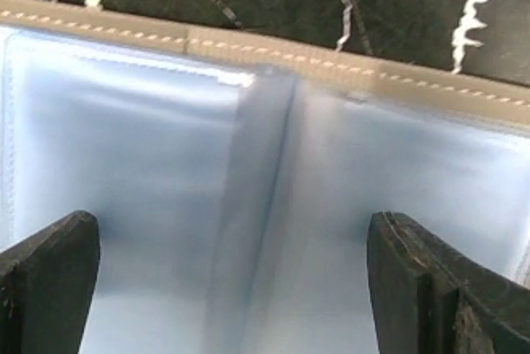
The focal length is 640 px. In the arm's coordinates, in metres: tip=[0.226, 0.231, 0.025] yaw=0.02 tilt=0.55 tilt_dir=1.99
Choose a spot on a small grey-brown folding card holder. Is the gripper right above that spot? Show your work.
Small grey-brown folding card holder: pixel (235, 157)
Spot straight below the gripper: (235, 216)
Offset right in the image ≈ 0.000 m
Offset up in the image ≈ 0.015 m
Image right, in the arm's axes = (cos(yaw), sin(yaw)) = (cos(0.02), sin(0.02)) = (1.000, 0.020)
Image up, in the arm's axes = (-sin(yaw), cos(yaw)) = (-0.020, 1.000)
Move = offset right · image right + offset up · image up = 0.000 · (1.000, 0.020) + 0.015 · (-0.020, 1.000) = (0.000, 0.015) m
New position = tip + move = (0.226, 0.231) + (0.000, 0.015) = (0.226, 0.246) m
Distance to move = √(0.000² + 0.015²) = 0.015 m
Lined up (within 0.02 m)? 0.015 < 0.02, so yes
